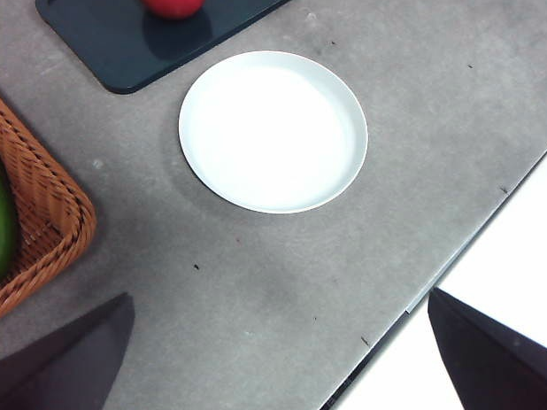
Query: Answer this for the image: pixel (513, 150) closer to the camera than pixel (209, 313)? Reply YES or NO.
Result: NO.
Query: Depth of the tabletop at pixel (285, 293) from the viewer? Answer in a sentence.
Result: Looking through the camera, the tabletop at pixel (285, 293) is about 35.7 cm away.
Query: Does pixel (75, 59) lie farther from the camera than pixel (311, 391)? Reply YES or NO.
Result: YES.
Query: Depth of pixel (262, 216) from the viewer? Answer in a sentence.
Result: The range from the camera to pixel (262, 216) is 38.3 cm.
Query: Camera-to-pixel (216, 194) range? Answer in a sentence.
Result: Pixel (216, 194) appears at a camera distance of 38.7 cm.
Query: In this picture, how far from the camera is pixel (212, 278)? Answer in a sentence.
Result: The estimated depth of pixel (212, 278) from the camera is 35.6 cm.
